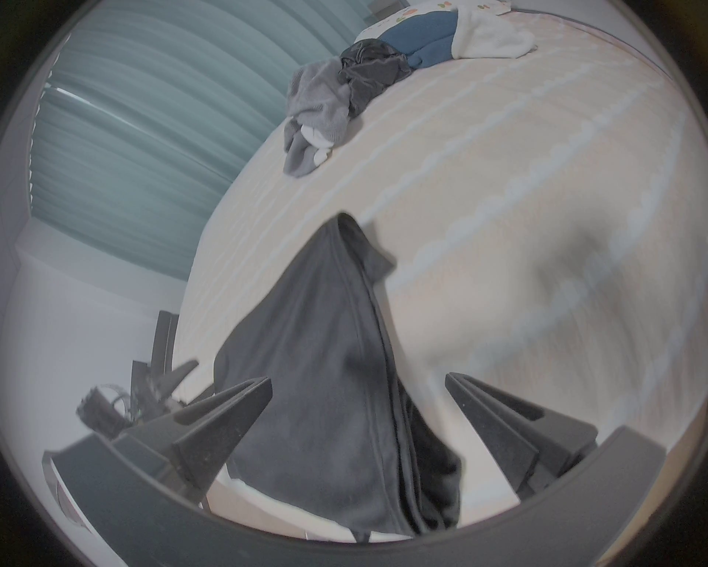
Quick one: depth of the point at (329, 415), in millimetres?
121 millimetres
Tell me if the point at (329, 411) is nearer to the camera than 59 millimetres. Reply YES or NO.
NO
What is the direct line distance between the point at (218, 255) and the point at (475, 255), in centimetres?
65.1 centimetres
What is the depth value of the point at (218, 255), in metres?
0.518 metres
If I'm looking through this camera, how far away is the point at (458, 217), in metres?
0.122 metres
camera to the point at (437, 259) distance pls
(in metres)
0.124 metres
